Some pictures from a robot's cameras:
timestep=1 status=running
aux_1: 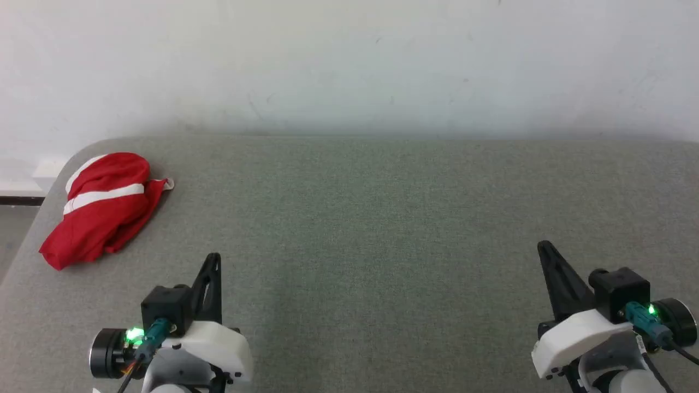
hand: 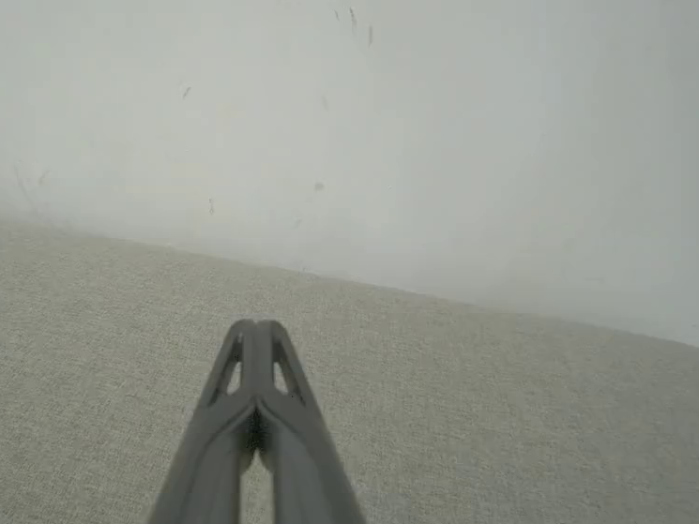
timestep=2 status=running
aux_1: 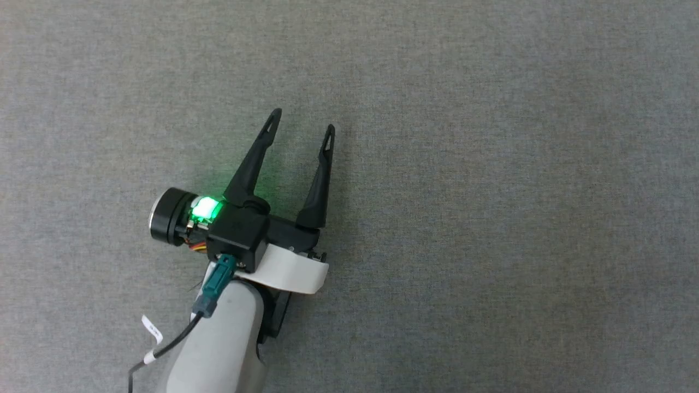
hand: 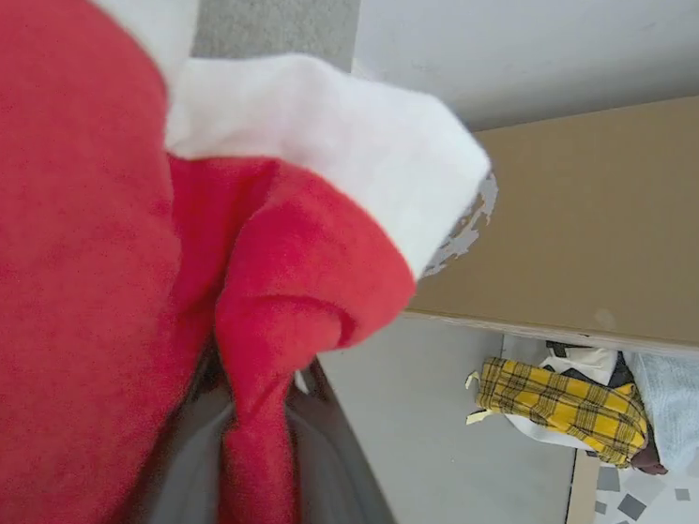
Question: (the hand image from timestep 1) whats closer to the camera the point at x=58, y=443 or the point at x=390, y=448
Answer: the point at x=58, y=443

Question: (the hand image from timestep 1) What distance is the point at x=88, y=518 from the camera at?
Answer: about 19.4 cm

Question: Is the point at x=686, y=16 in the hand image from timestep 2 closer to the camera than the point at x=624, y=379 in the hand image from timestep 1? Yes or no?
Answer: no

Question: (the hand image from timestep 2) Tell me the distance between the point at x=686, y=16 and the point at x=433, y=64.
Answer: about 23.8 cm

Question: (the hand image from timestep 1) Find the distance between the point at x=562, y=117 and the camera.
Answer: about 46.8 cm

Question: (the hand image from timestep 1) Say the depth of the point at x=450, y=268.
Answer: about 56.5 cm

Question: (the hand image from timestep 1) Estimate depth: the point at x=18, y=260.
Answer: about 35.9 cm

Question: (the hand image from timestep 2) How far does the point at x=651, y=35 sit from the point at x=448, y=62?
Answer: about 19.6 cm

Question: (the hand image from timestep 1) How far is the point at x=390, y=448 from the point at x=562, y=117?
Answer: about 35.3 cm

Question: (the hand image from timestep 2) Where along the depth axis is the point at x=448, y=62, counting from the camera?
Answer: about 58.6 cm

